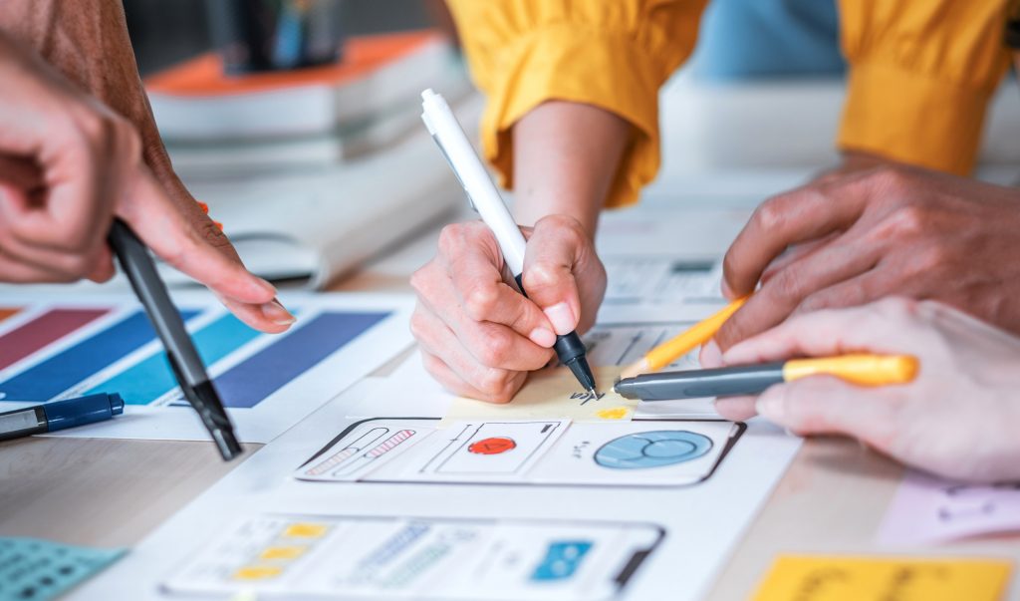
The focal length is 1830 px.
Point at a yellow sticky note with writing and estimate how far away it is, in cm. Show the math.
Pixel: (553, 401)
Edge pixels: (447, 412), (637, 399)
Size in pixels = √((637 - 447)² + (412 - 399)²) = 190 px
Real size ≈ 7.9 cm
Distance = focal length × real size / size in pixels = 1830 × 7.9 / 190 = 76.1 cm
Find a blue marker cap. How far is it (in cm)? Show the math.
Pixel: (82, 411)
Edge pixels: (46, 418), (124, 403)
Size in pixels = √((124 - 46)² + (418 - 403)²) = 79 px
Real size ≈ 3.3 cm
Distance = focal length × real size / size in pixels = 1830 × 3.3 / 79 = 76.4 cm
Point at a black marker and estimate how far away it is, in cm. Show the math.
Pixel: (766, 378)
Edge pixels: (613, 387), (916, 366)
Size in pixels = √((916 - 613)² + (387 - 366)²) = 304 px
Real size ≈ 11.5 cm
Distance = focal length × real size / size in pixels = 1830 × 11.5 / 304 = 69.2 cm
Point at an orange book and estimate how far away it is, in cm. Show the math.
Pixel: (298, 92)
Edge pixels: (157, 114), (454, 58)
Size in pixels = √((454 - 157)² + (114 - 58)²) = 302 px
Real size ≈ 19.2 cm
Distance = focal length × real size / size in pixels = 1830 × 19.2 / 302 = 116.3 cm
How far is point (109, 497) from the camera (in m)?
0.703
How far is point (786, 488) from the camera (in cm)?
66.2
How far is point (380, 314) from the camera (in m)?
0.912
